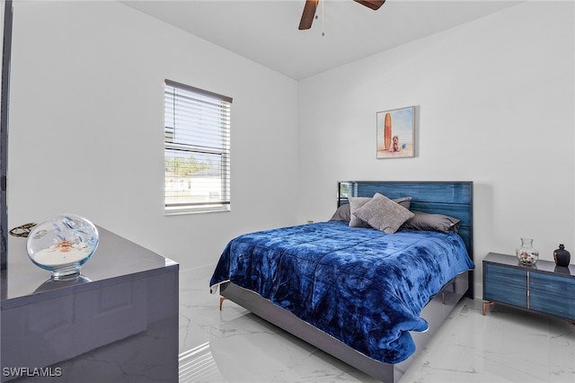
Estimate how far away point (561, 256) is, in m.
2.33
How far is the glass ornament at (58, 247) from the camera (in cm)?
79.3
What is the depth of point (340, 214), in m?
3.66
